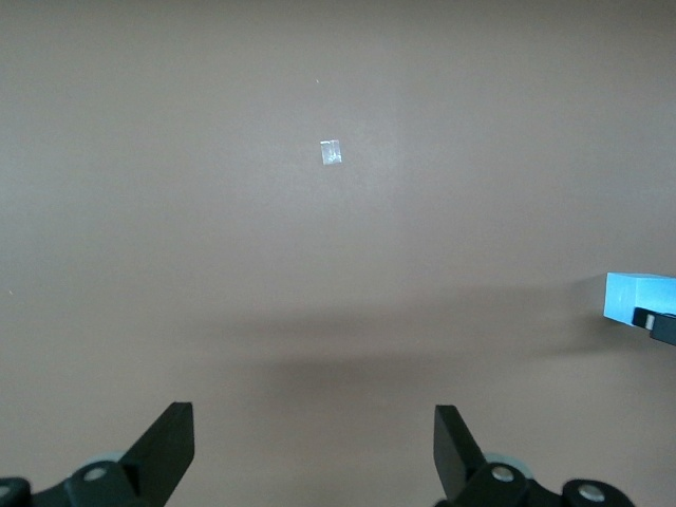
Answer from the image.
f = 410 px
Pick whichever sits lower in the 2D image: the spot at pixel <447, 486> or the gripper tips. The spot at pixel <447, 486>.
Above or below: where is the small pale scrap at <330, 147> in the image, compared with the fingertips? Above.
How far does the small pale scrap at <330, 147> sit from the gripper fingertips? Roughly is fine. ~43 cm.
